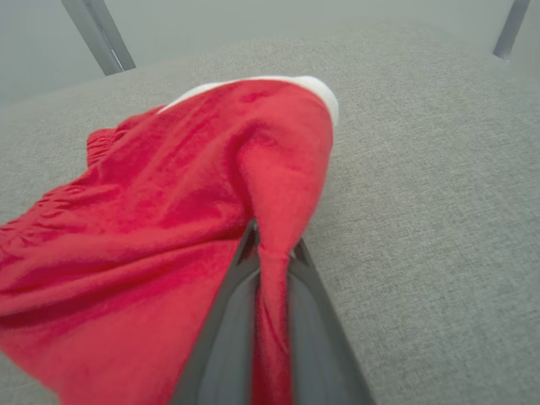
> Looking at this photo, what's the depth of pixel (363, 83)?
Depth: 23.9cm.
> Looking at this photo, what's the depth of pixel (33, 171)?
Depth: 21.1cm.
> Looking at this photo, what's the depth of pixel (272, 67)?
Depth: 27.7cm.
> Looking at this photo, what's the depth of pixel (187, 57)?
Depth: 32.7cm.
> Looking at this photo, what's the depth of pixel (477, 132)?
Depth: 18.7cm.
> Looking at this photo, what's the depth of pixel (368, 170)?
Depth: 17.6cm.
